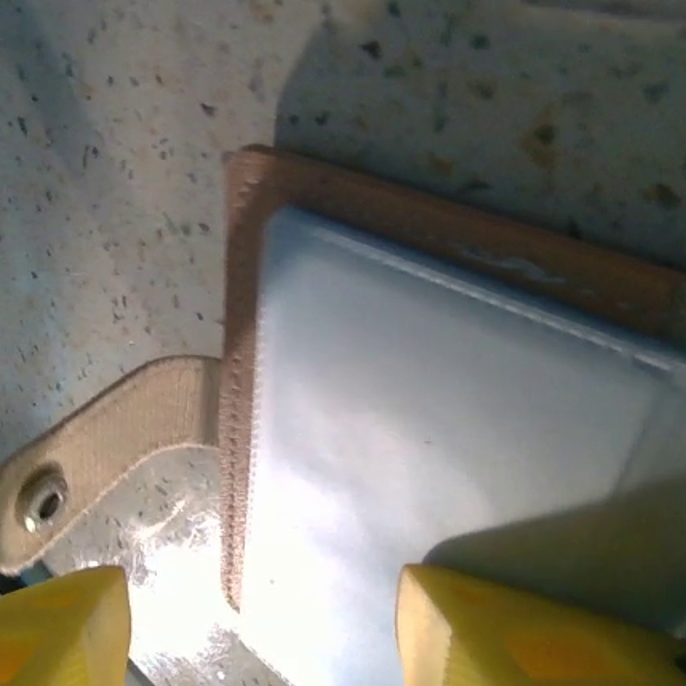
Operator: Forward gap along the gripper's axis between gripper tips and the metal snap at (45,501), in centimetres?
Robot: 1.2 centimetres
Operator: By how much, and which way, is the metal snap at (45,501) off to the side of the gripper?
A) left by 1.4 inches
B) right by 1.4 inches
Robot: A
